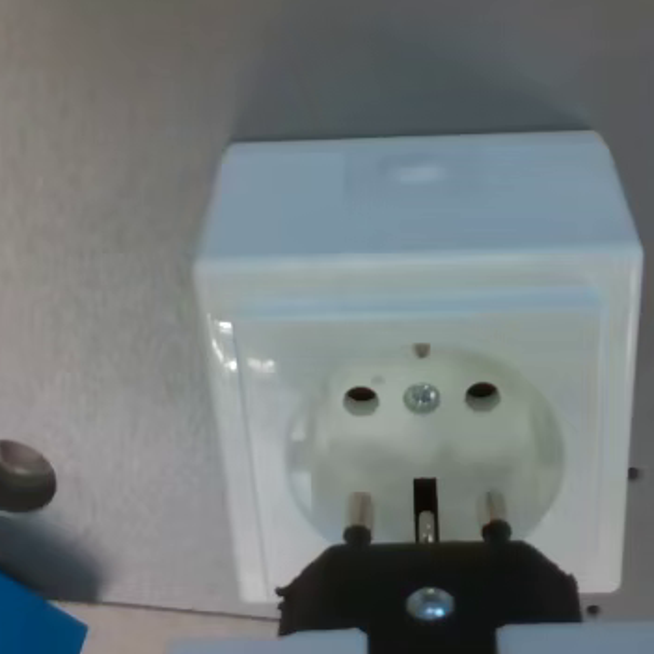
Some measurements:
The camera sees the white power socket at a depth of 15.1cm.
